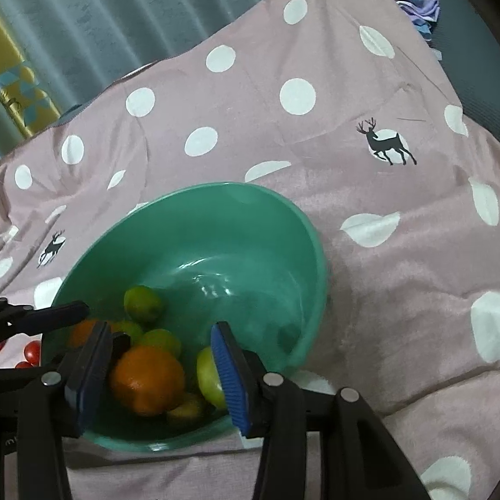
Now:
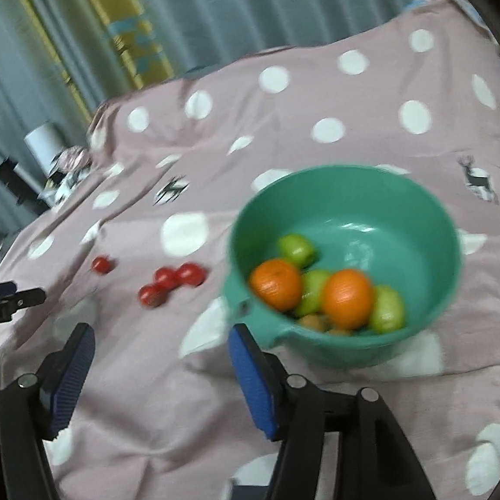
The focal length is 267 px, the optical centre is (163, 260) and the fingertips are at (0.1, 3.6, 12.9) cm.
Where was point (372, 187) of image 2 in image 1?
[220, 206]
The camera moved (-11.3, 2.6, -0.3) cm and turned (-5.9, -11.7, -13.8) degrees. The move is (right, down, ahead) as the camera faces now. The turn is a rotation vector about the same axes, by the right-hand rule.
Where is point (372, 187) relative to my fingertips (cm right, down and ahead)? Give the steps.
Match in image 1: (220, 206)
Lens distortion: too large to triangulate
Depth by eye ~ 20.5 cm
Right of the camera ~ 21.6 cm
Down from the camera ~ -7.6 cm
From the fingertips = (right, down, depth) - fingertips = (21.6, -7.6, 20.5) - (0.1, 3.6, 12.9) = (21.5, -11.2, 7.6) cm
If I closed now, would that point be between the fingertips? no
